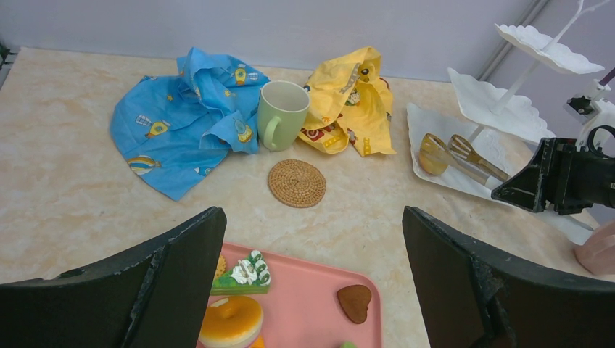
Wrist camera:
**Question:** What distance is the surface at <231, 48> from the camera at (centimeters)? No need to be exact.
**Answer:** 70 cm.

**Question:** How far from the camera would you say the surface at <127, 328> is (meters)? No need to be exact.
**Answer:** 0.07 m.

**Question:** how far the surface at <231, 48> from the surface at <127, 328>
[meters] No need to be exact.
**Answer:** 0.72 m.

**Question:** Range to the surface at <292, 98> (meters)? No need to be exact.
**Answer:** 0.54 m.

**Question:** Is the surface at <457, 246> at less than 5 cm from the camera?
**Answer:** No.

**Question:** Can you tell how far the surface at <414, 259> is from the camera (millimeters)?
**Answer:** 132 mm.

